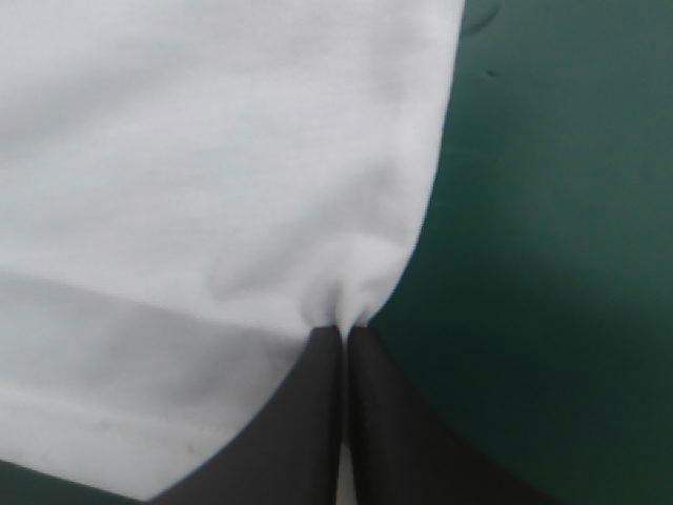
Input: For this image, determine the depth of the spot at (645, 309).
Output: about 10.7 centimetres
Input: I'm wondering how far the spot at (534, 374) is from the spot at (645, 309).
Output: about 2.6 centimetres
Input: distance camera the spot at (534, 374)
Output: about 11.4 centimetres
